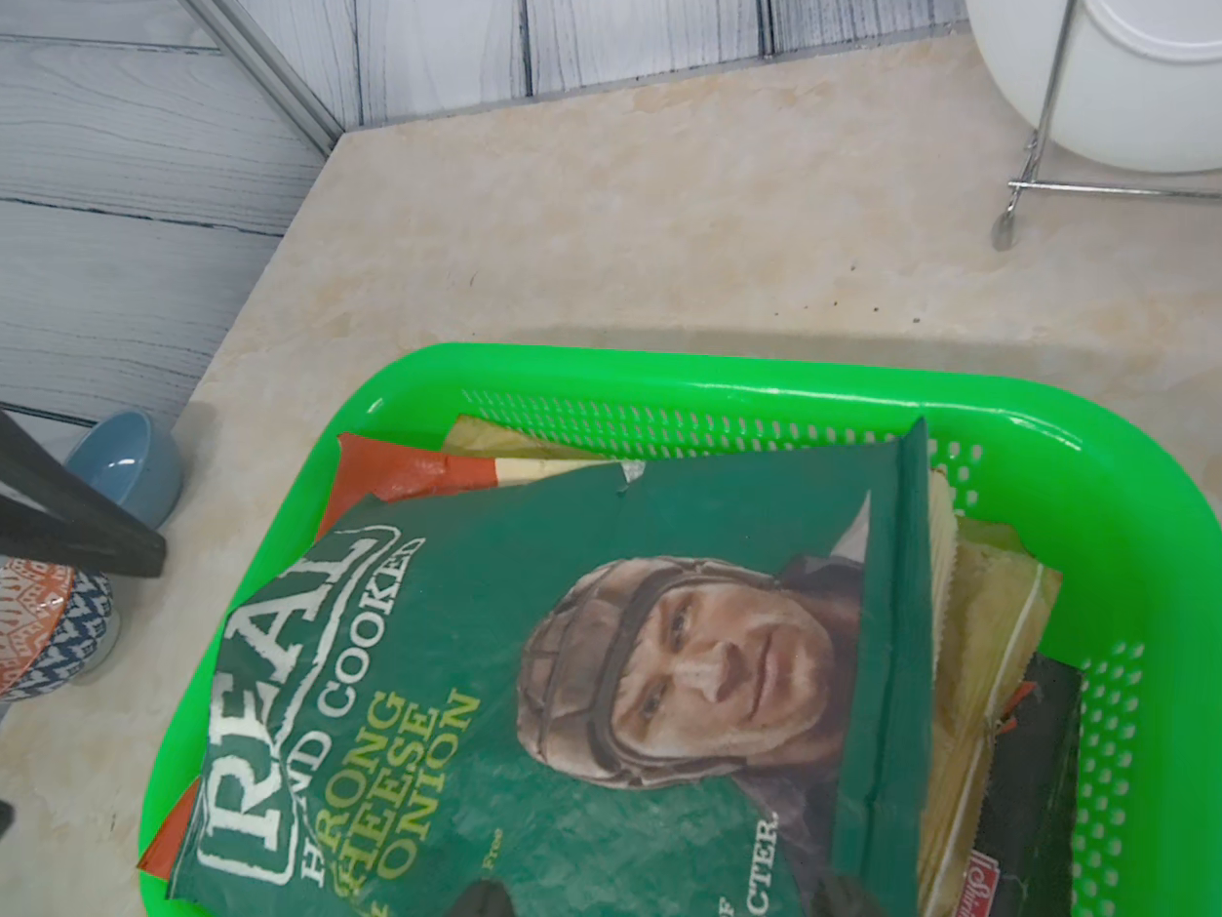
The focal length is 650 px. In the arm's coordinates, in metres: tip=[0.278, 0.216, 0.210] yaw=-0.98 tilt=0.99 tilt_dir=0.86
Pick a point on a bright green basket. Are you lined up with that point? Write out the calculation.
Bright green basket: pixel (1050, 467)
Going straight down, the gripper lands at: (787, 886)
Gap right in the image: about 0.086 m
Gap up in the image: about 0.110 m
Image right, in the arm's axes = (cos(yaw), sin(yaw)) = (cos(-0.98), sin(-0.98)) = (0.557, -0.830)
Image up, in the arm's axes = (-sin(yaw), cos(yaw)) = (0.830, 0.557)
Move = gap right * image right + gap up * image up = 0.086 * (0.557, -0.830) + 0.110 * (0.830, 0.557) = (0.139, -0.010) m
Target = tip + move = (0.278, 0.216) + (0.139, -0.010) = (0.417, 0.206) m
Length of the move = sqrt(0.139^2 + (-0.010)^2) = 0.139 m
Lined up (within 0.02 m)? 0.139 >= 0.02, so no
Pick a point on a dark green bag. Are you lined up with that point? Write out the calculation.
Dark green bag: pixel (582, 687)
Going straight down, the gripper lands at: (787, 886)
Gap right in the image: about -0.064 m
Gap up in the image: about 0.052 m
Image right, in the arm's axes = (cos(yaw), sin(yaw)) = (cos(-0.98), sin(-0.98)) = (0.557, -0.830)
Image up, in the arm's axes = (-sin(yaw), cos(yaw)) = (0.830, 0.557)
Move = gap right * image right + gap up * image up = -0.064 * (0.557, -0.830) + 0.052 * (0.830, 0.557) = (0.008, 0.082) m
Target = tip + move = (0.278, 0.216) + (0.008, 0.082) = (0.286, 0.298) m
Length of the move = sqrt(0.008^2 + 0.082^2) = 0.082 m
Lined up (within 0.02 m)? 0.082 >= 0.02, so no
